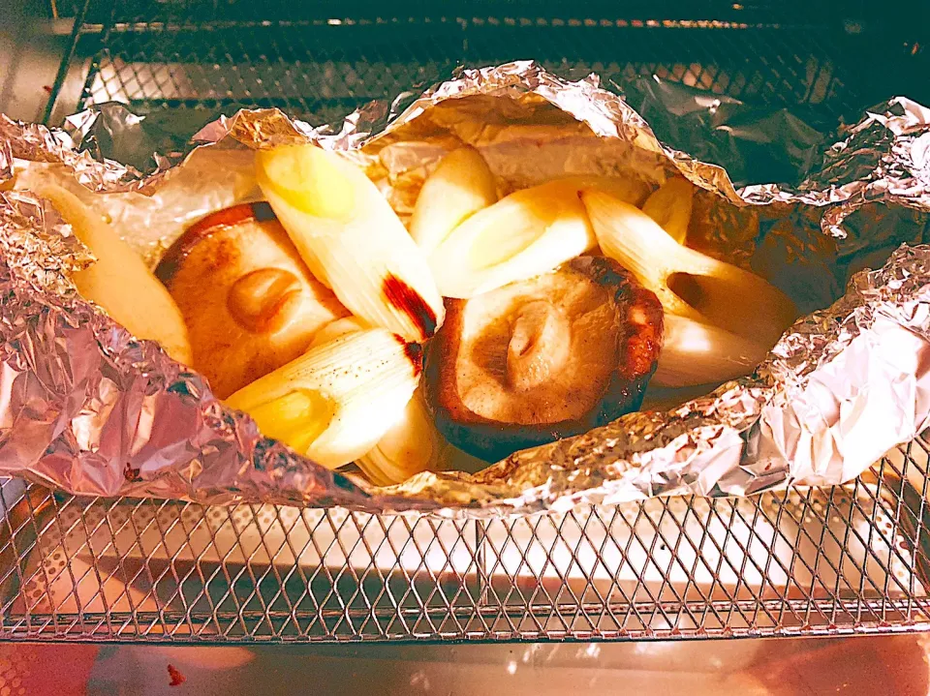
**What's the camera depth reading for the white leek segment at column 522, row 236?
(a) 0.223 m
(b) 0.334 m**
(a)

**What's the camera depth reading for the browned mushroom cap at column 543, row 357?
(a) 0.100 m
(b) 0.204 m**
(b)

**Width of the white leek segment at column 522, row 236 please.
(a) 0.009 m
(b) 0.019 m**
(b)

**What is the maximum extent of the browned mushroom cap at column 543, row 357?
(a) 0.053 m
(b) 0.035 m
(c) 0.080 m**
(a)

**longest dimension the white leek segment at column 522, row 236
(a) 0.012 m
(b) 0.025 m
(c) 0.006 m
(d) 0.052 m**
(d)

